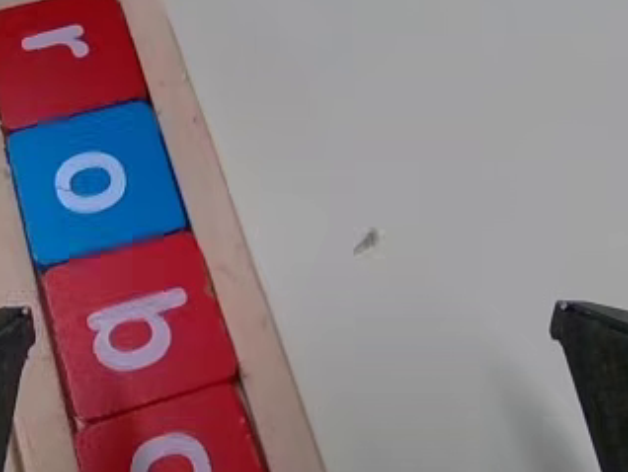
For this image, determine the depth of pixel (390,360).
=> Around 16.0 cm.
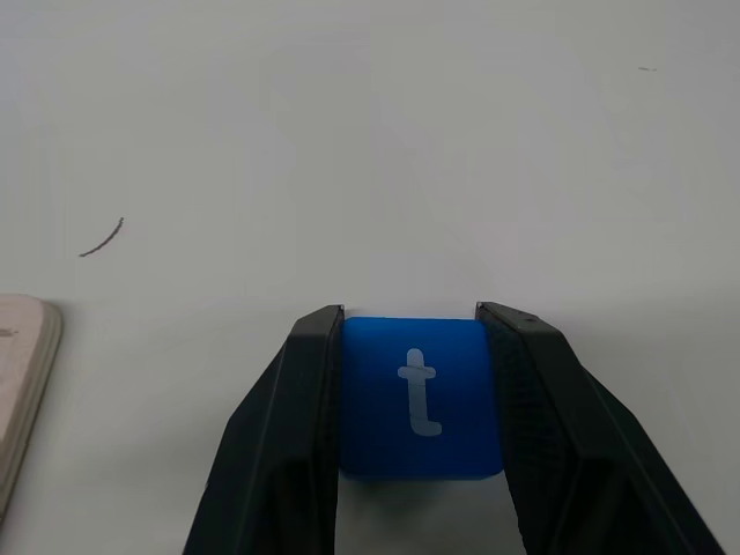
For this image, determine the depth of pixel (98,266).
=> Around 11.9 cm.
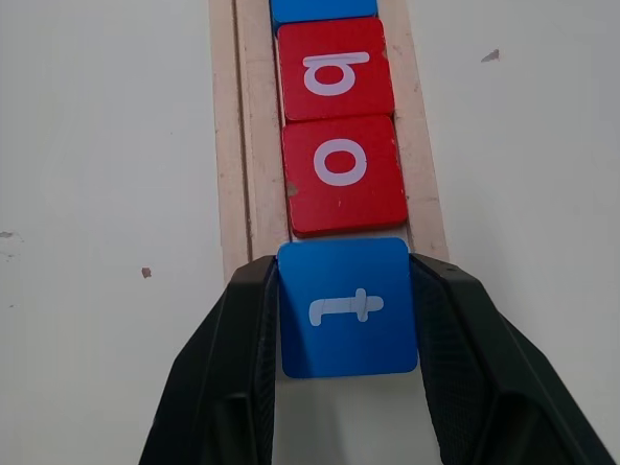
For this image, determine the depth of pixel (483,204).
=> Around 12.3 cm.
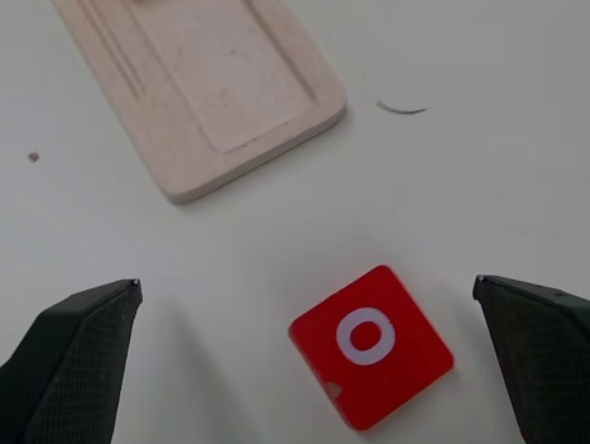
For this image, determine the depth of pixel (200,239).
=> Around 13.7 cm.
